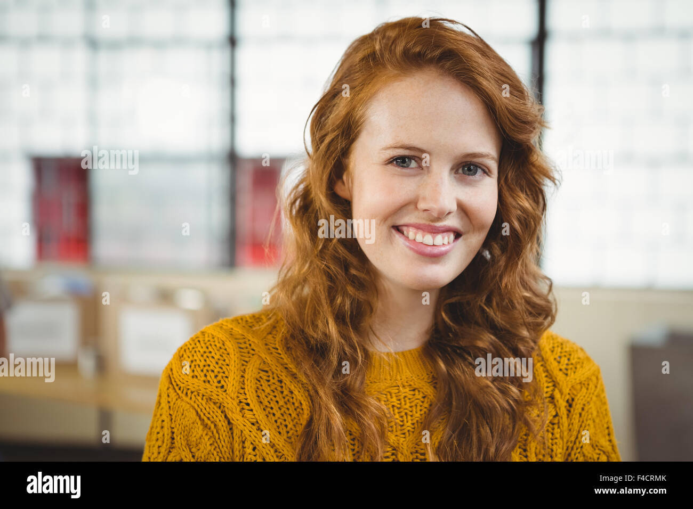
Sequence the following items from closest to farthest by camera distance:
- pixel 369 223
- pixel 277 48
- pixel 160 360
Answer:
pixel 369 223 < pixel 160 360 < pixel 277 48

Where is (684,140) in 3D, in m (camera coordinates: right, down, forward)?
(2.25, -0.76, 3.26)

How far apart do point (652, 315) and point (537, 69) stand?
1770mm

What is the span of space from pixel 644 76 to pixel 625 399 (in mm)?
2095

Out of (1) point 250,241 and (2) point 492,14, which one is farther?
(1) point 250,241

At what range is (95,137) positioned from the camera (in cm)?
385

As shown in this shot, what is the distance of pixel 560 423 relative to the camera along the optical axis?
105 centimetres

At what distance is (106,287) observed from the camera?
3678 mm

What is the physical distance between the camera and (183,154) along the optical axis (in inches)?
153

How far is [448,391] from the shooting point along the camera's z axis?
1037 millimetres

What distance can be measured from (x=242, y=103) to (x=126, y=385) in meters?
2.18

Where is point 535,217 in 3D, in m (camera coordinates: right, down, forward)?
(0.44, -0.09, 1.14)

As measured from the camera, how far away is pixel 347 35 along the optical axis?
3.56 m

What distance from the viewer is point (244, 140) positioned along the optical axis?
3814 millimetres

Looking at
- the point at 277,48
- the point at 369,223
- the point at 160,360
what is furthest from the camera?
the point at 277,48

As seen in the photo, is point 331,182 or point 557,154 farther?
point 557,154

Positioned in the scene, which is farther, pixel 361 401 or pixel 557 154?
pixel 557 154

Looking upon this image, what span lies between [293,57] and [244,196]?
3.69ft

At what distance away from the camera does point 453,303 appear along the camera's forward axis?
1162 mm

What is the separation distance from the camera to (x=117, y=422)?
357cm

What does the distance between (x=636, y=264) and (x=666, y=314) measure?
40 cm

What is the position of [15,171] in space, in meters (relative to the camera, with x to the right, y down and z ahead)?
(-2.66, -0.67, 3.93)

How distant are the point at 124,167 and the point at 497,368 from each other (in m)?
3.76
